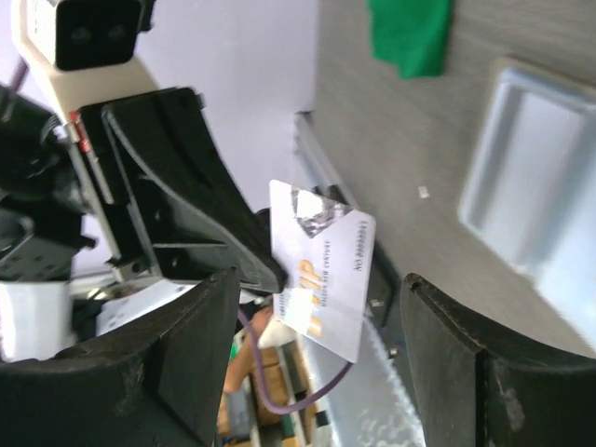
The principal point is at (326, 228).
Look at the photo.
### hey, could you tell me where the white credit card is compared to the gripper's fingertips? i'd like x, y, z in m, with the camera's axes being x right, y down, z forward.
(0.001, -0.017, 0.027)

